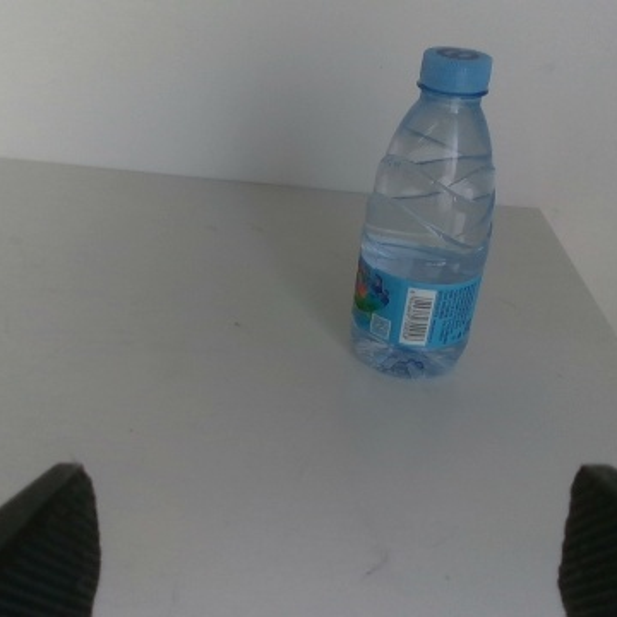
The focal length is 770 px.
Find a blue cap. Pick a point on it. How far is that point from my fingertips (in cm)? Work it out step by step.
Where the fingertips would meet: at (337, 513), depth ≈ 11.9 cm
Blue cap: at (456, 69), depth ≈ 34.6 cm
Ahead = object depth − fingertip depth = 34.6 − 11.9 = 22.7 cm
Right of the fingertips ≈ 6.6 cm
Down from the fingertips ≈ -13.7 cm
Distance = √(ahead² + right² + down²) = √(22.7² + 6.6² + (-13.7)²) = 27.3 cm
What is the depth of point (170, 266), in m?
0.506
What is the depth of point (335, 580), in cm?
30.3
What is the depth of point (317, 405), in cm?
39.7
